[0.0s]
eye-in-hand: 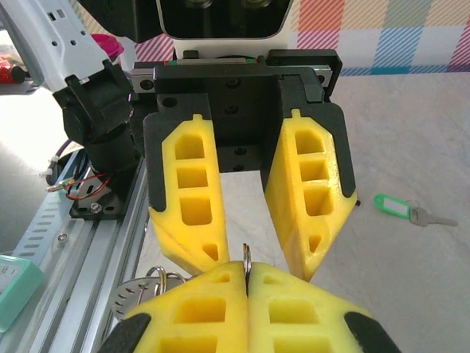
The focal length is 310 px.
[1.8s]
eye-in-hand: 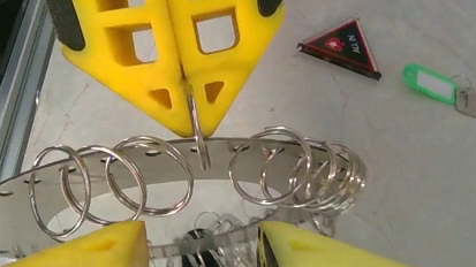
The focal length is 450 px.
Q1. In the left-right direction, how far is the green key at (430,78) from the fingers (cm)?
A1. Seen from the wrist camera, the green key at (430,78) is offset from the fingertips by 18.2 centimeters right.

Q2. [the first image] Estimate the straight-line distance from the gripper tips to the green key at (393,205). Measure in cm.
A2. The straight-line distance between the gripper tips and the green key at (393,205) is 34.4 centimeters.

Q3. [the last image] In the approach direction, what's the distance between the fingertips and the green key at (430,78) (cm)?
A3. Moving straight along its axis, the tool tip reaches the level of the green key at (430,78) after 25.1 centimeters.

